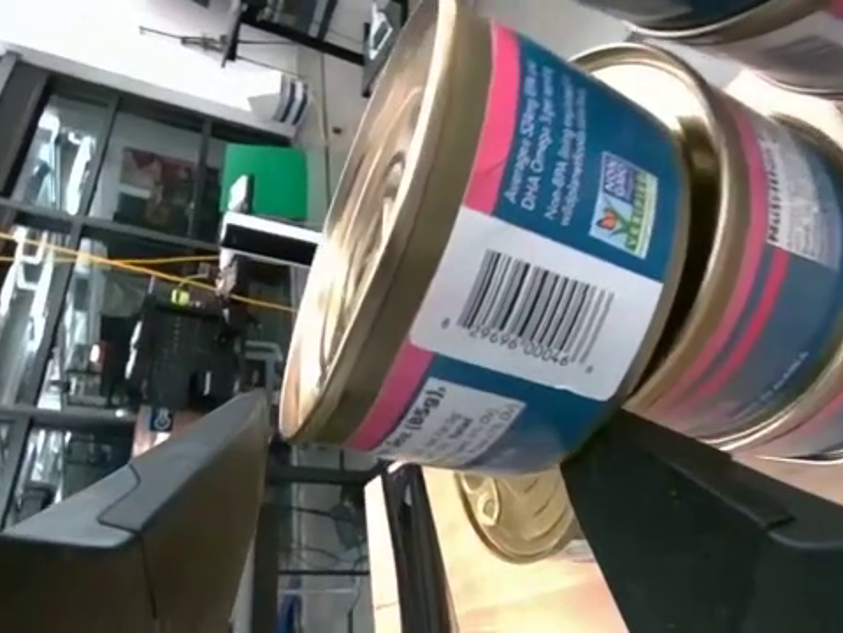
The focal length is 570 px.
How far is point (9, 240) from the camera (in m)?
3.58
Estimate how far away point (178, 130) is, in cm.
439.6
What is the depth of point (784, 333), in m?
0.10
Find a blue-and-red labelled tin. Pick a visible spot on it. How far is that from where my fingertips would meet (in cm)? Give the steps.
Where the fingertips would meet: at (421, 413), depth: about 10.9 cm
Blue-and-red labelled tin: at (766, 345), depth: about 10.1 cm
Forward = object depth - fingertip depth = 10.1 - 10.9 = -0.8 cm
Right of the fingertips: about 6.1 cm
Down from the fingertips: about -1.3 cm
Distance = sqrt(forward^2 + right^2 + down^2) = sqrt((-0.8)^2 + 6.1^2 + (-1.3)^2) = 6.3 cm
